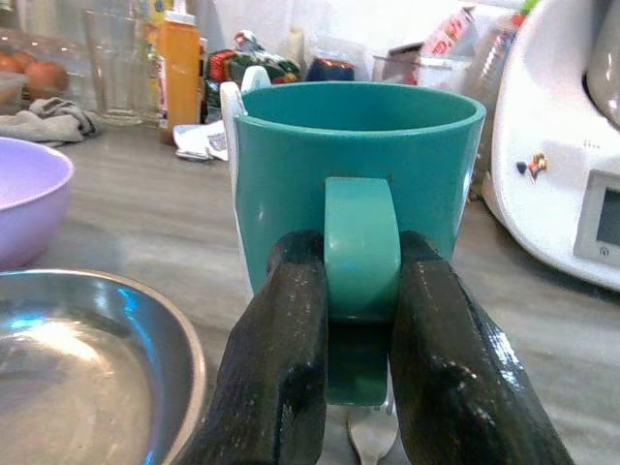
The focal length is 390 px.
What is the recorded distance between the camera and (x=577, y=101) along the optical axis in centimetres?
37.3

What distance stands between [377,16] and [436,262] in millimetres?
622

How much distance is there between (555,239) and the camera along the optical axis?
330mm

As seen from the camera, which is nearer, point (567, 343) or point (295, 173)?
point (295, 173)

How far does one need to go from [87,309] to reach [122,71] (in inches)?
19.69

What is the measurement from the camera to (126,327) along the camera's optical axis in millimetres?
192

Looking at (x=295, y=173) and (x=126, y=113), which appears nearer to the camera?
(x=295, y=173)

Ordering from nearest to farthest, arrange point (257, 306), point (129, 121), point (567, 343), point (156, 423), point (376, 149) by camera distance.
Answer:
point (257, 306), point (376, 149), point (156, 423), point (567, 343), point (129, 121)

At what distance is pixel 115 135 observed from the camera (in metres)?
0.553

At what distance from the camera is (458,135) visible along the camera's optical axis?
0.099 meters

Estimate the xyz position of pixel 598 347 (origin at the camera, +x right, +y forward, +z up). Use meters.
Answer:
(0.195, 0.264, -0.082)

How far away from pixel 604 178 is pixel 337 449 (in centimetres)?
32.5

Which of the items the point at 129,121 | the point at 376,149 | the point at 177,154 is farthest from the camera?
the point at 129,121

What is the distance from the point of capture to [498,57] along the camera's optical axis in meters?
0.501

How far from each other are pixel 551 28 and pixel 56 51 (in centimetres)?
70.8

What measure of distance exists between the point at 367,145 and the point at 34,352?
0.189 meters

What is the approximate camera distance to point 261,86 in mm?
155

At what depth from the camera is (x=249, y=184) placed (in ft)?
0.365

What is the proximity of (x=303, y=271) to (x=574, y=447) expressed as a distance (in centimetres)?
20.1

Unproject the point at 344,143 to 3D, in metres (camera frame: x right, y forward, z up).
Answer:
(0.008, 0.090, 0.019)

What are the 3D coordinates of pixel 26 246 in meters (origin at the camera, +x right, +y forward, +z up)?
(-0.143, 0.199, -0.010)

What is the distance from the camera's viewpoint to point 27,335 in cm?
18.9
